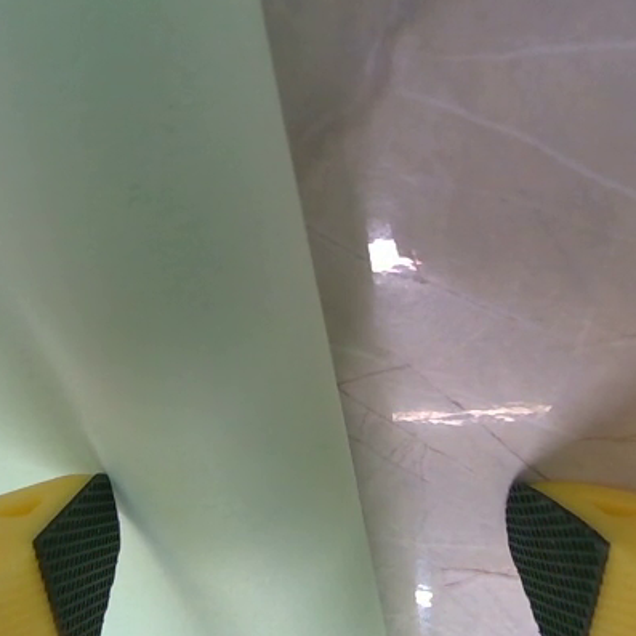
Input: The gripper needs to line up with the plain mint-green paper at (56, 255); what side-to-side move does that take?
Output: In the left-right direction, the plain mint-green paper at (56, 255) is displaced from the claw by 1.3 inches to the left.
